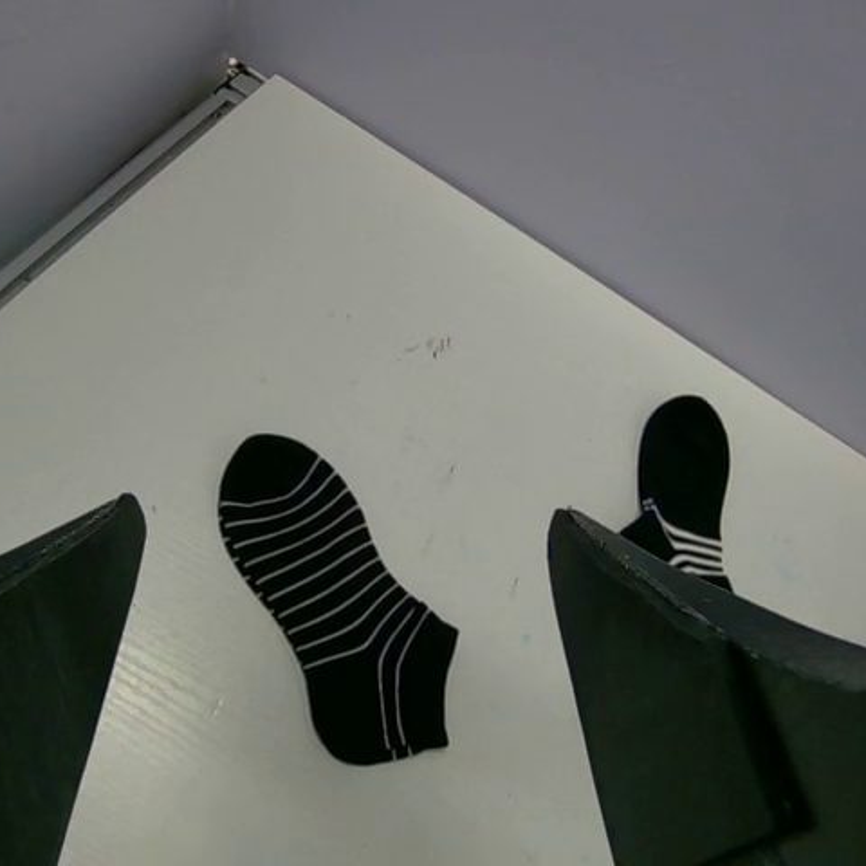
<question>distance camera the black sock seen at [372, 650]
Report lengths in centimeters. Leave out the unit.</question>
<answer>40.8</answer>
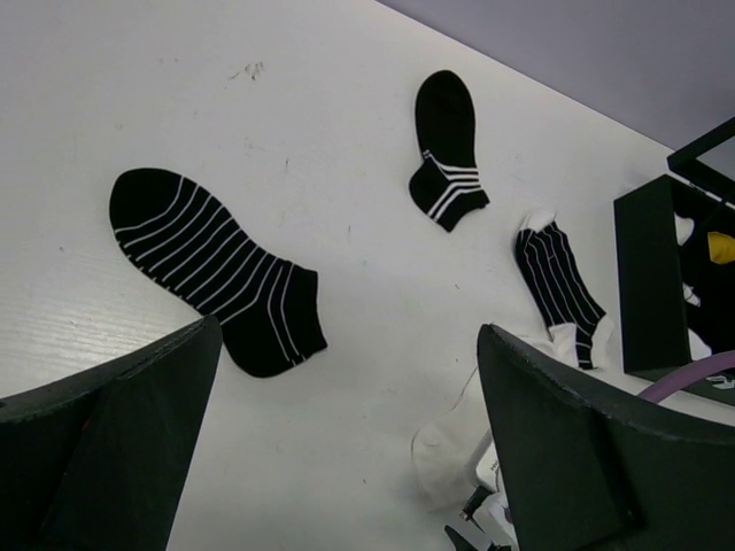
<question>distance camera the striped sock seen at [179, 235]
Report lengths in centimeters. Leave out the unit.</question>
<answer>35.9</answer>
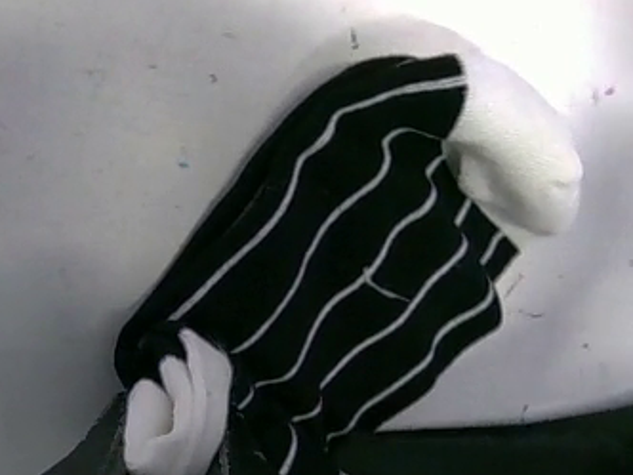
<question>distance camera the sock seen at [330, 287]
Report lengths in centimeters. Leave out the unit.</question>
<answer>16.9</answer>
